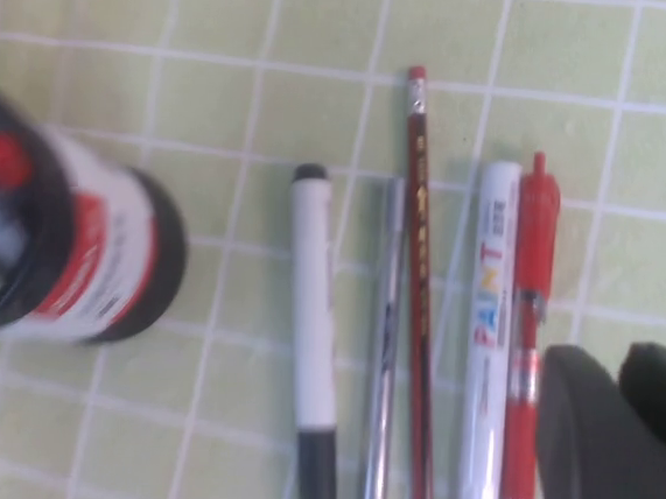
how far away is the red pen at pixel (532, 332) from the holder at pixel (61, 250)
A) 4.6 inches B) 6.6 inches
B) 6.6 inches
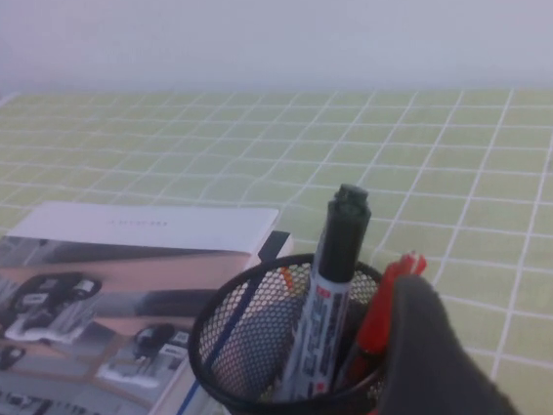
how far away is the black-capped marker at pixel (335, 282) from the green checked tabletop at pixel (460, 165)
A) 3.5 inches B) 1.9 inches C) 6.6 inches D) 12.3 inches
D) 12.3 inches
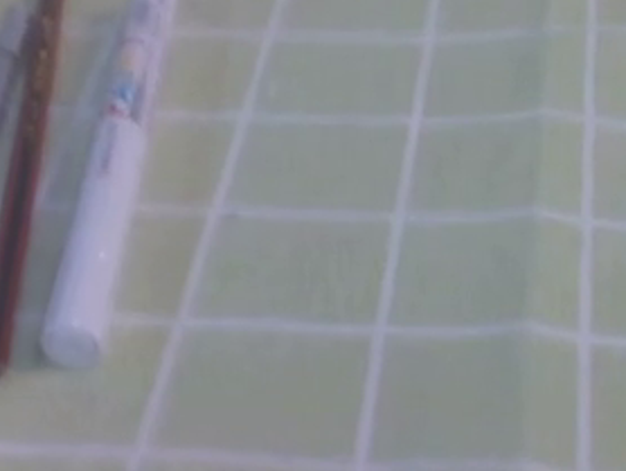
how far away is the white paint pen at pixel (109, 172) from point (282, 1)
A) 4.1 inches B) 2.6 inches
A) 4.1 inches
